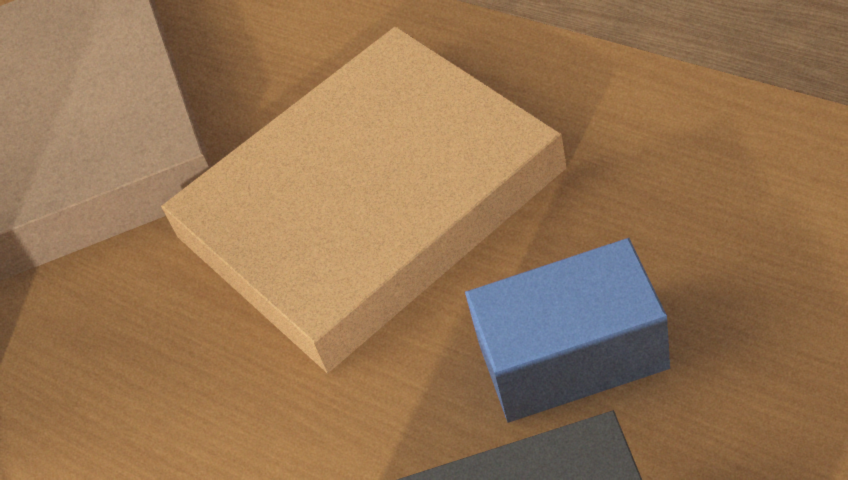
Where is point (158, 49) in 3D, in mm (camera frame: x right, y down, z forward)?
(-157, -112, 777)

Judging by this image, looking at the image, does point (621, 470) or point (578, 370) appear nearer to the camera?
point (621, 470)

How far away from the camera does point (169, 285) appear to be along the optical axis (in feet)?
2.34

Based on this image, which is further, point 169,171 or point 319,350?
point 169,171

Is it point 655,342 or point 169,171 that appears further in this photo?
point 169,171

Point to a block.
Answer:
(570,329)

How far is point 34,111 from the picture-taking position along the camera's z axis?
764 millimetres

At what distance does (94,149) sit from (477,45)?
0.755 feet

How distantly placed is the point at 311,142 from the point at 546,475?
26.7 cm

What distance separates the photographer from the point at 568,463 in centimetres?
52.3

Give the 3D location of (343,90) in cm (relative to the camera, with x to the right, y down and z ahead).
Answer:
(-4.5, -8.4, 73.7)

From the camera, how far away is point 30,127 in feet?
2.48

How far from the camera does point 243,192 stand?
0.70 metres

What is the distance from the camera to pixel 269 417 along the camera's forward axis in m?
0.65

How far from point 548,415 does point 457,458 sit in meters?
0.05

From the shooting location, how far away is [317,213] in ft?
2.25

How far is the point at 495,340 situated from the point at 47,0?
40.3cm

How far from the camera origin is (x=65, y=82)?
2.541 ft
